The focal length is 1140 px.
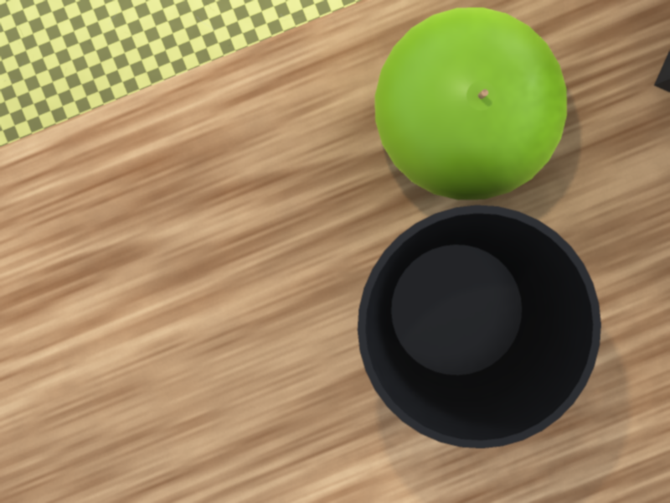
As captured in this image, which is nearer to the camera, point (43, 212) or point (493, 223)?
point (493, 223)

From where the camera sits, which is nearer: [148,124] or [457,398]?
[457,398]

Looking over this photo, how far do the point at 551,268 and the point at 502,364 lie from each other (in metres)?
0.063

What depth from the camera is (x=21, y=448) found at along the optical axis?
50.1 centimetres

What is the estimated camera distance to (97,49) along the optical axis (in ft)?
3.805

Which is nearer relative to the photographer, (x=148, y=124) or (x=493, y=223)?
(x=493, y=223)

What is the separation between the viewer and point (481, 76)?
1.398 ft

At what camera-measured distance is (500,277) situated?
495mm

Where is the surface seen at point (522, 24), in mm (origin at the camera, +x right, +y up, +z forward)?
(73, 88, 445)

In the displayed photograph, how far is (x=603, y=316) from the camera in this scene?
1.640ft

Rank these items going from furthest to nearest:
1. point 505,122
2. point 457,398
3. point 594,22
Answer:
1. point 594,22
2. point 457,398
3. point 505,122

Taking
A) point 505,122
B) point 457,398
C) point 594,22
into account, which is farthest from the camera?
point 594,22

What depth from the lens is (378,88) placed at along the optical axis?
0.455 m

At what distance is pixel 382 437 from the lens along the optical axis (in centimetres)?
50.1

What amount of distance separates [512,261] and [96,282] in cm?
18.0

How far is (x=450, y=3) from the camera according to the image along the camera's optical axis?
49.6cm

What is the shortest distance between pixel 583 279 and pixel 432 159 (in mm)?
73

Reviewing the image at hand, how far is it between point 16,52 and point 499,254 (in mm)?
807

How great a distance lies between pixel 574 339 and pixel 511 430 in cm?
4.3

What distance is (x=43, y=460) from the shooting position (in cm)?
50.2

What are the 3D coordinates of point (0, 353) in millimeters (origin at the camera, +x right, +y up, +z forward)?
(-147, -45, 500)

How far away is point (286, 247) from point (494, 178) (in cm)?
10.5

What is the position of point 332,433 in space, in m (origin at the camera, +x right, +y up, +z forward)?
(-0.001, -0.080, 0.501)
